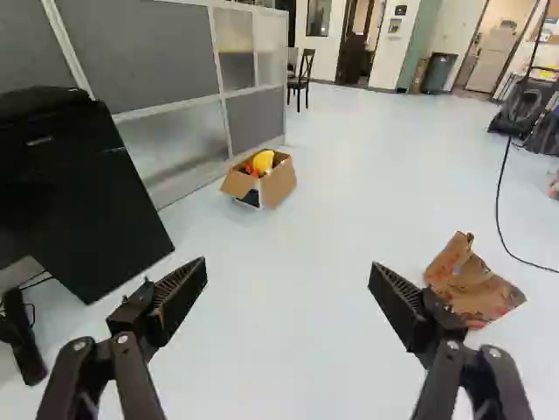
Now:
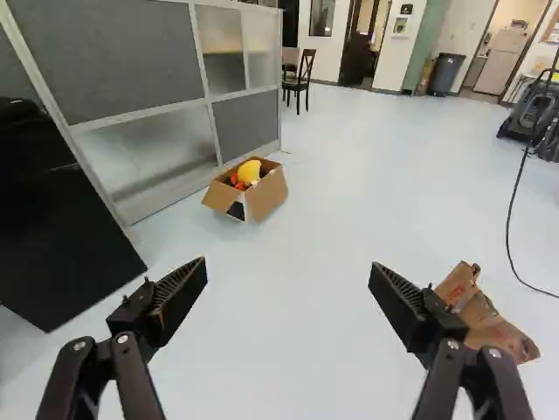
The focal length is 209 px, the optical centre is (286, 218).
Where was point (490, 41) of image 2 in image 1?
[481, 41]
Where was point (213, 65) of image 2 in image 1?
[227, 63]
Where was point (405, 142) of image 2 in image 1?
[402, 137]
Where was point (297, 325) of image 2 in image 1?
[314, 293]
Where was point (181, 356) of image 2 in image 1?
[214, 320]
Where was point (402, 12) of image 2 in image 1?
[396, 13]
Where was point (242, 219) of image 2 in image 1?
[256, 205]
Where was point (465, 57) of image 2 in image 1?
[457, 56]
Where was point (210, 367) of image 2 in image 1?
[242, 328]
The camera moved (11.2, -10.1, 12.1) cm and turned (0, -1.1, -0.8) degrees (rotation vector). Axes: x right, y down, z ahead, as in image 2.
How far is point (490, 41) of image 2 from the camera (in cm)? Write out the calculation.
Same point in image 1: (481, 41)
Lens distortion: too large to triangulate
Depth by eye ≈ 462.1 cm
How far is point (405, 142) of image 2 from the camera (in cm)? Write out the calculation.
Same point in image 1: (402, 137)
Lens distortion: small
With the camera's turn undone = (402, 137) rotated by (0, 1.1, 0.8) degrees = (408, 138)
Shift in y = 138 − 142 = -4 px, too small to triangulate
Depth by eye ≈ 279.2 cm
